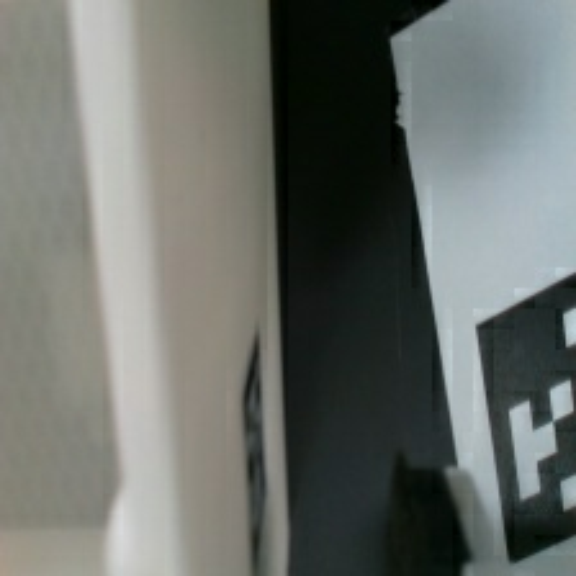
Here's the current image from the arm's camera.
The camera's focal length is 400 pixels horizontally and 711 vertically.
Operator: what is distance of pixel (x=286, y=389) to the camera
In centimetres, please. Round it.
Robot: 13 centimetres
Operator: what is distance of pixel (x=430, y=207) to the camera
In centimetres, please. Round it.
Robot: 12 centimetres
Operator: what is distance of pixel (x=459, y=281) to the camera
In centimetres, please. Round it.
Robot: 12 centimetres
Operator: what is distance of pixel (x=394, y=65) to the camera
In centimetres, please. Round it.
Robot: 11 centimetres
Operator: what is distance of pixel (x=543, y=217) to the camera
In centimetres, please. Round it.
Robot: 12 centimetres
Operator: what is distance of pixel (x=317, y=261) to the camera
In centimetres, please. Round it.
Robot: 12 centimetres
